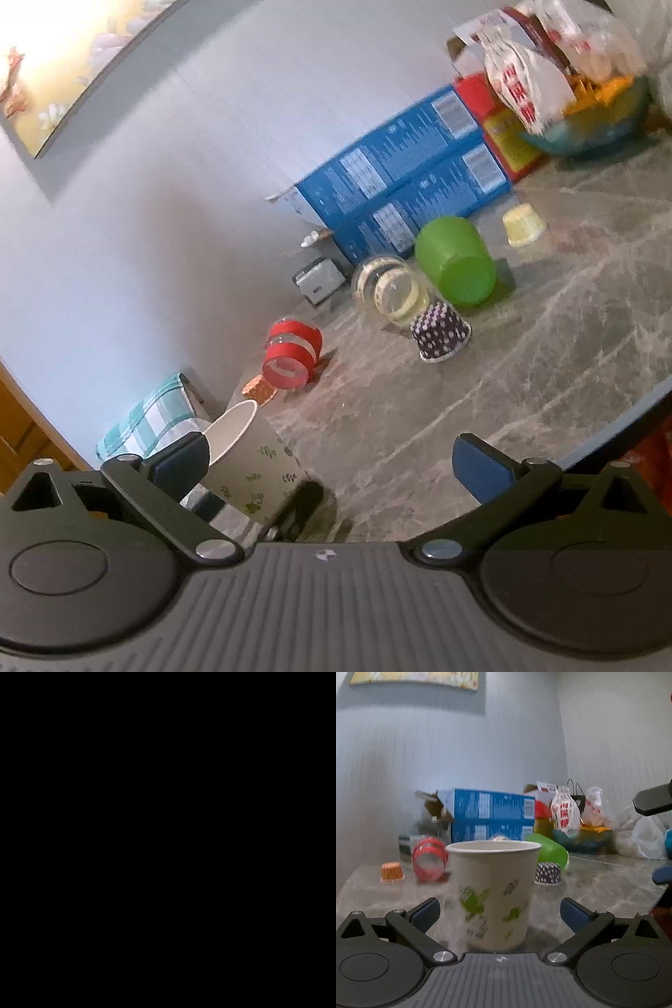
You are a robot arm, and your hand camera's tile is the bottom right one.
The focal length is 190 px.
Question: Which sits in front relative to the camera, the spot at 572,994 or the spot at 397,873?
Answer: Looking at the spot at 572,994 and the spot at 397,873, what sits nearer the lens is the spot at 572,994.

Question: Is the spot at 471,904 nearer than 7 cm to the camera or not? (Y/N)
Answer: N.

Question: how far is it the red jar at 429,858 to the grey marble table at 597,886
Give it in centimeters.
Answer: Taking depth into account, the red jar at 429,858 and the grey marble table at 597,886 are 28.0 cm apart.

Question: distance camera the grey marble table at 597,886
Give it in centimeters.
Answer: Relative to the camera, the grey marble table at 597,886 sits at a depth of 27.6 cm.

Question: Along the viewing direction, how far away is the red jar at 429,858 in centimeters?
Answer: The camera sees the red jar at 429,858 at a depth of 30.7 cm.

